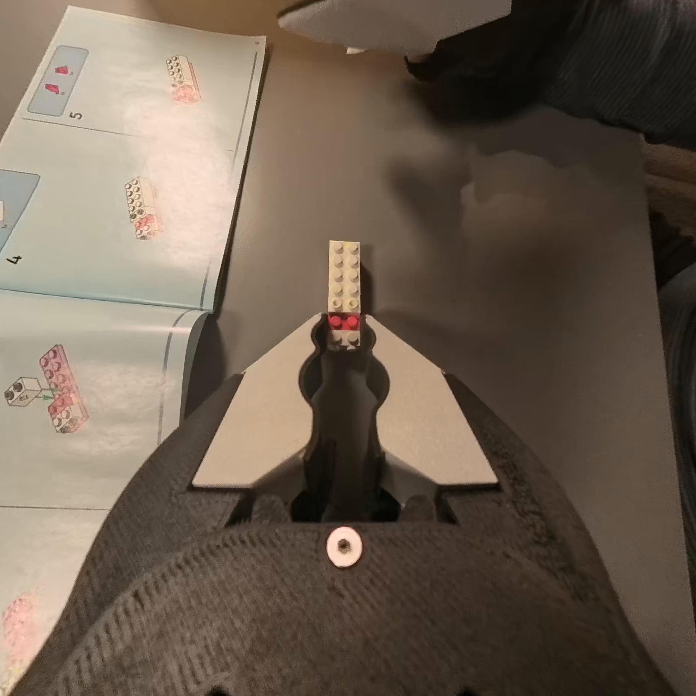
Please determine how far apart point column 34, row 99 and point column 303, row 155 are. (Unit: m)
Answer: about 0.153 m
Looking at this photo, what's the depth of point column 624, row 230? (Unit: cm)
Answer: about 19.6 cm
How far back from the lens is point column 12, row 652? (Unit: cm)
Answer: about 10.6 cm
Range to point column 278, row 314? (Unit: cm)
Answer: about 15.3 cm
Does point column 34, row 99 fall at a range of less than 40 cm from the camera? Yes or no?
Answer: yes
